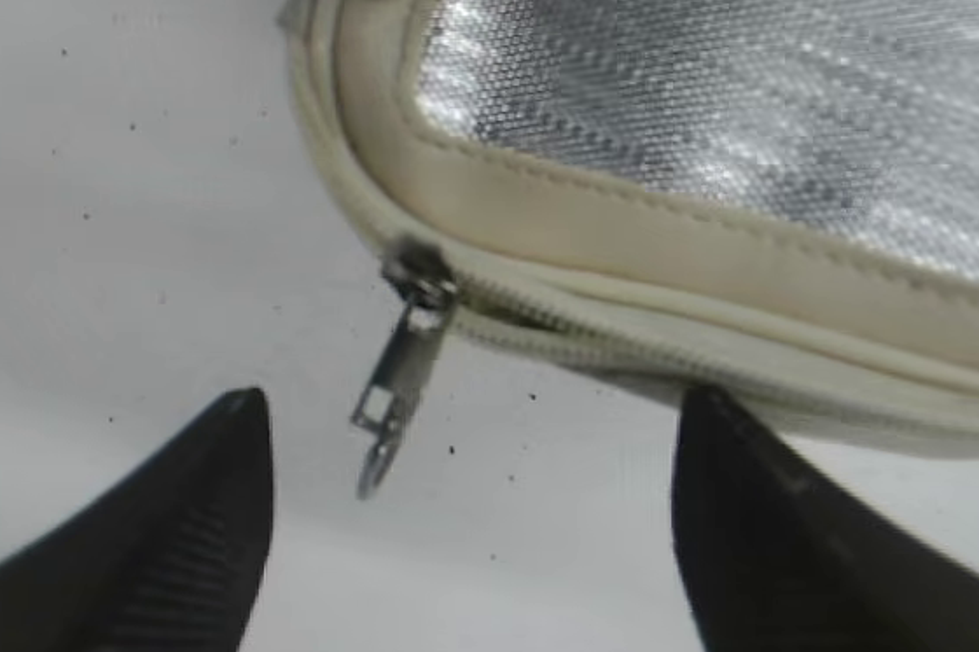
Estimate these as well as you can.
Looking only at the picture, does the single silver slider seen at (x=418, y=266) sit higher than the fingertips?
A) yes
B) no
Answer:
A
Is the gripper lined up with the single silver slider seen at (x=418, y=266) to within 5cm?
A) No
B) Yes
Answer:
B
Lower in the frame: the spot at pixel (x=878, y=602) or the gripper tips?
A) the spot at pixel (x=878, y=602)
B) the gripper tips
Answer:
A
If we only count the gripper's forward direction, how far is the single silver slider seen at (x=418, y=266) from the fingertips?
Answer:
0.6cm
